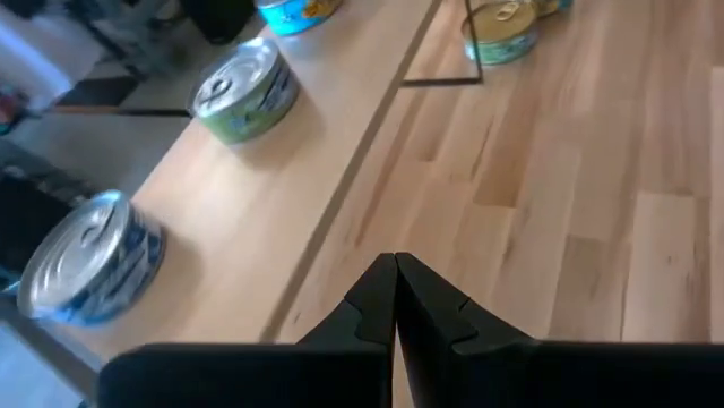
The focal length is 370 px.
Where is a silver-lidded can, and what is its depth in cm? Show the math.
Location: (244, 92)
Opposite edges: (204, 123), (286, 63)
Size in pixels = sqrt((286 - 204)^2 + (123 - 63)^2) = 102 px
Physical size ≈ 7.7 cm
Depth = focal length * physical size / size in pixels = 370 * 7.7 / 102 = 27.9 cm
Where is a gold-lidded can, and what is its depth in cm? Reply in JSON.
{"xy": [503, 20], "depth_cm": 42.6}
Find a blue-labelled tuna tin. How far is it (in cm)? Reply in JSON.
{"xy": [94, 264], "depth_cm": 21.8}
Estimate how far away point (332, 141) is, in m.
0.245
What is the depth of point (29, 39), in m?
3.257
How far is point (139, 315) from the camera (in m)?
0.226
